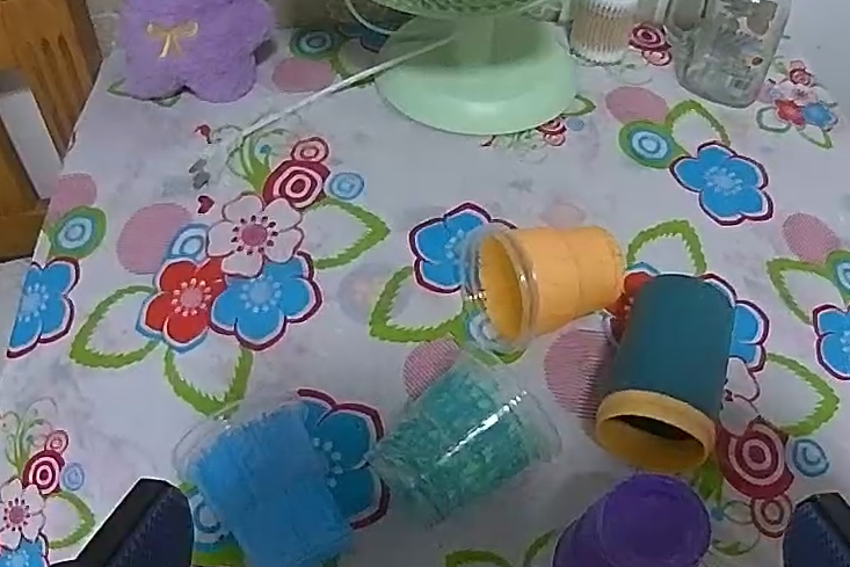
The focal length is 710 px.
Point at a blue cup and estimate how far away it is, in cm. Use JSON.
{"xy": [275, 495], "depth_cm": 31.5}
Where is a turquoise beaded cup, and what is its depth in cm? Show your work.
Position in the image: (472, 434)
Endpoints: (397, 498), (521, 391)
Size in pixels = √((521 - 397)² + (498 - 391)²) = 164 px
Actual size ≈ 8.0 cm
Distance = focal length × actual size / size in pixels = 710 × 8.0 / 164 = 34.6 cm
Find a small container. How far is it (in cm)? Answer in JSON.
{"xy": [605, 14], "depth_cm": 59.7}
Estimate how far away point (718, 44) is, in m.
0.569
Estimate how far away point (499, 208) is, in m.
0.514
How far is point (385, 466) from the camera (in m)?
0.336
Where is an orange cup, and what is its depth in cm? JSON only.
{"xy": [550, 277], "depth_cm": 40.1}
